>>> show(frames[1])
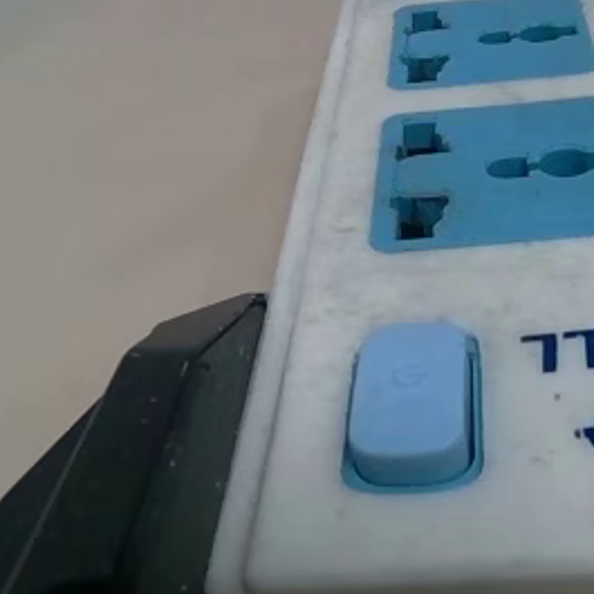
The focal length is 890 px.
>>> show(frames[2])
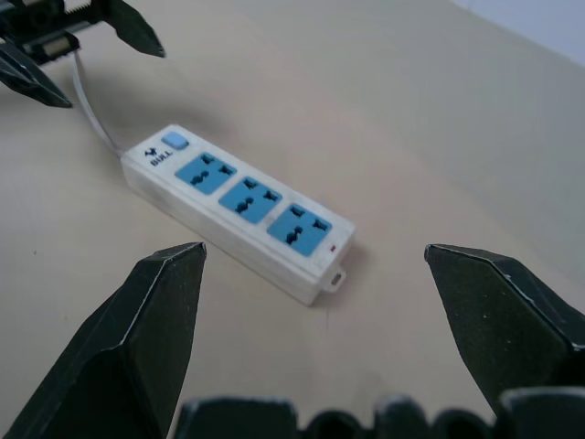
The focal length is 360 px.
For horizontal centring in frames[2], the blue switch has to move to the right.
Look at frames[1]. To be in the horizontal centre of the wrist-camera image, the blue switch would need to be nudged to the left.
